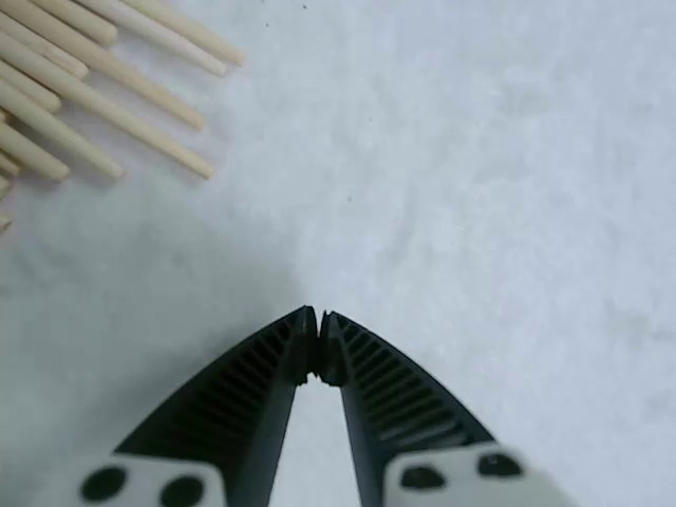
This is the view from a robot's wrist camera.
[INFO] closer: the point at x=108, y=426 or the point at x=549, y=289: the point at x=108, y=426
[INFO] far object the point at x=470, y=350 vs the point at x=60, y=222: the point at x=470, y=350
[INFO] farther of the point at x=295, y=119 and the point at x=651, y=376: the point at x=651, y=376
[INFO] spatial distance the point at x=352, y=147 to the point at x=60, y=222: 3 inches
